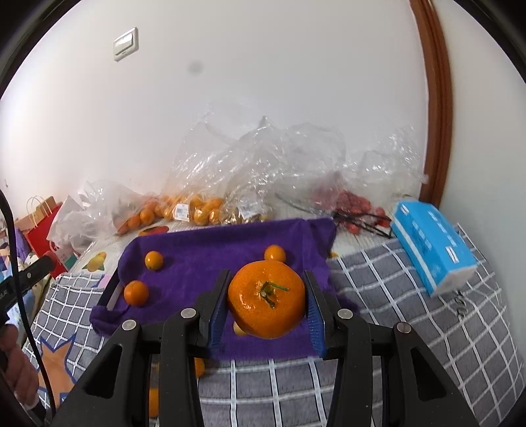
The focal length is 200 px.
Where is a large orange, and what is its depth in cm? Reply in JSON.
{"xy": [267, 308], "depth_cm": 8.8}
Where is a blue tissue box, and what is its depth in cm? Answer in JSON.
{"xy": [434, 246], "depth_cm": 20.0}
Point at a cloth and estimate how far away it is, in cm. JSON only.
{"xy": [183, 279], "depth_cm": 29.4}
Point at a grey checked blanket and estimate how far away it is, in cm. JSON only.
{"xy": [408, 301], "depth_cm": 20.0}
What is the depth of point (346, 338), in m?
0.062
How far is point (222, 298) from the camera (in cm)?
8.8
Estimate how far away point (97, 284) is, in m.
0.284
